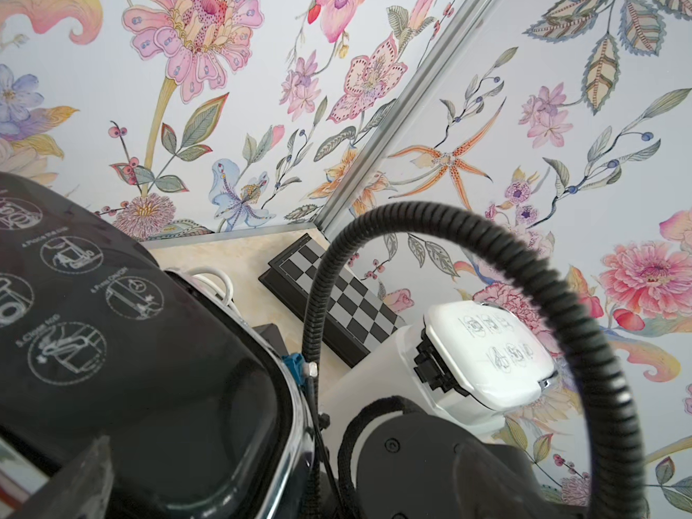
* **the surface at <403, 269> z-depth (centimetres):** 81
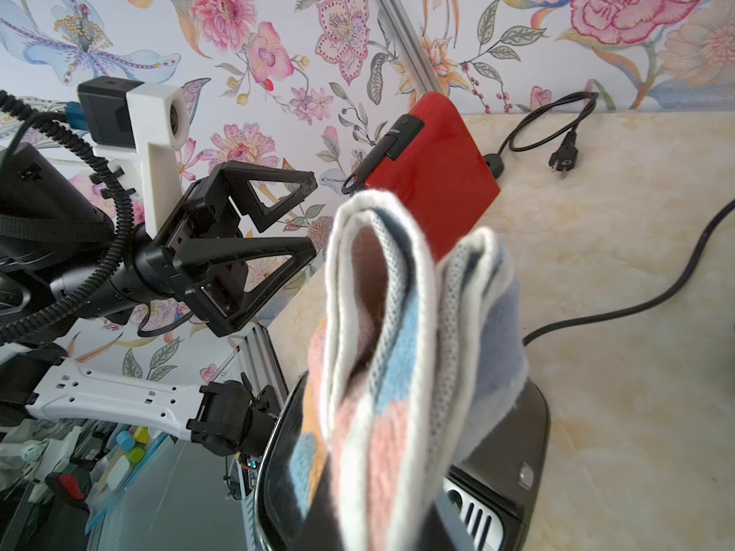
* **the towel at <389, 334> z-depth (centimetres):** 7
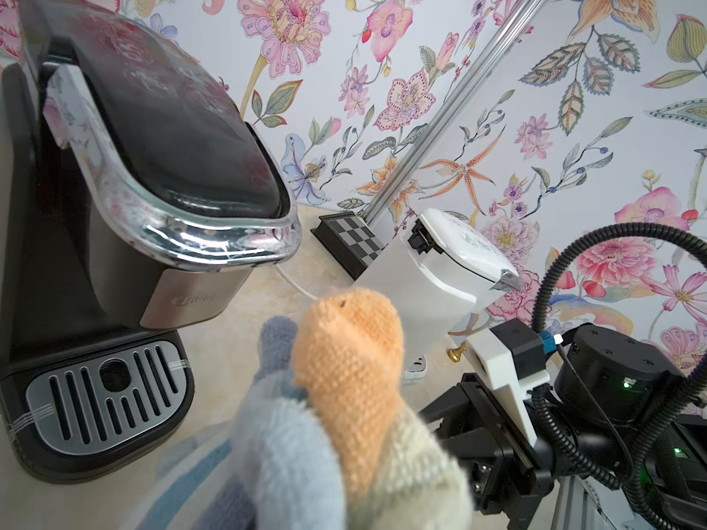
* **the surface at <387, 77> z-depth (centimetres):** 63
